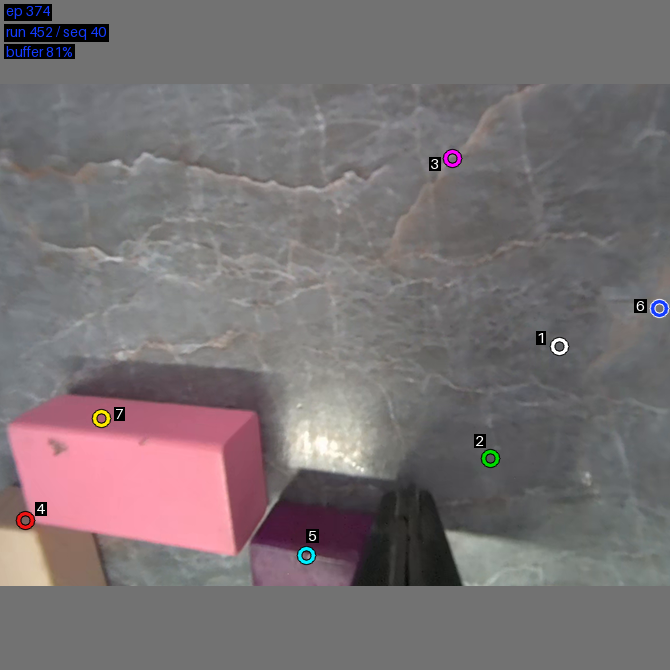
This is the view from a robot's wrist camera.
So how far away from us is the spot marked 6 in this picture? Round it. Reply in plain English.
3 in.
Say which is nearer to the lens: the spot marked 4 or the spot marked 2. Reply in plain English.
The spot marked 2, it seems.
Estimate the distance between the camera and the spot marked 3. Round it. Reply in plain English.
Its depth is about 3 in.
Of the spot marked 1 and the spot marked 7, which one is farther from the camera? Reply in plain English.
Looks like the spot marked 7.
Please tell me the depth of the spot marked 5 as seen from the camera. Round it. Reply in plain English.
4 in.
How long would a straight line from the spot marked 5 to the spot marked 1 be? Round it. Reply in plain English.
That's roughly 3 in.
